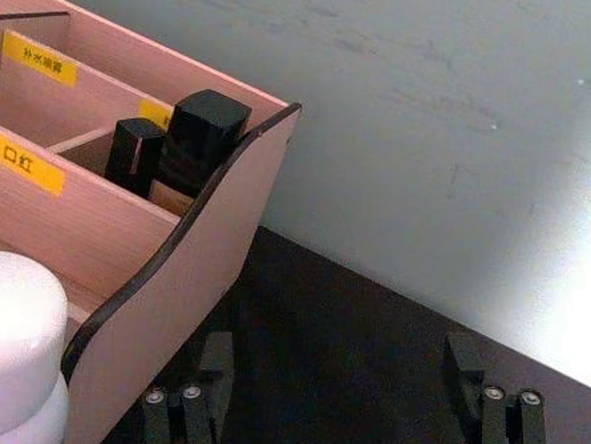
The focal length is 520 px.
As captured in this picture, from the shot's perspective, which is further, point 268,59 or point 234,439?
point 268,59

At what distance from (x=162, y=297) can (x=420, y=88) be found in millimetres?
245

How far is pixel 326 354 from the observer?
347 mm

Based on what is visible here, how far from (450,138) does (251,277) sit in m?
0.18

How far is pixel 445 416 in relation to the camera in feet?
1.11

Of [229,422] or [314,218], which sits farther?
[314,218]

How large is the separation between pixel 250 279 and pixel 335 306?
6.6 centimetres

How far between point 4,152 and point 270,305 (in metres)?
0.19

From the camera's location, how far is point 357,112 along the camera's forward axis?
1.307 ft

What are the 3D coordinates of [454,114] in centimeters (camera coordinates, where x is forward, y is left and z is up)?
(37.7, -11.7, 7.9)

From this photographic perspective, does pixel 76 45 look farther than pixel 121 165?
Yes

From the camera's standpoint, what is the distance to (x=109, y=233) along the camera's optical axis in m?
0.24

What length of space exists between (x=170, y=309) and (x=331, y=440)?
118mm

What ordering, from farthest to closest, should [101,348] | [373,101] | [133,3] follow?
[133,3] > [373,101] > [101,348]

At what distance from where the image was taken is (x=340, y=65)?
0.39 meters

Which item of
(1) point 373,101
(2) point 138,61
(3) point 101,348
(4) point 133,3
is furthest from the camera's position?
(4) point 133,3

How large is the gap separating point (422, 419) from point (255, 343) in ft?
0.37

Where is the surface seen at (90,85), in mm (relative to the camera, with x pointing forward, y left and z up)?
(288, 113, 76)

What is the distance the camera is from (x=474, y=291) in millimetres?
430

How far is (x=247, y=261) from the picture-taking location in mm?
400

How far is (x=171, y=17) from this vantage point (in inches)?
16.27

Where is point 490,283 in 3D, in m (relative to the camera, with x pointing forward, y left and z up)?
(0.423, -0.158, -0.050)

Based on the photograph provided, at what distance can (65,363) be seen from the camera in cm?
17.7
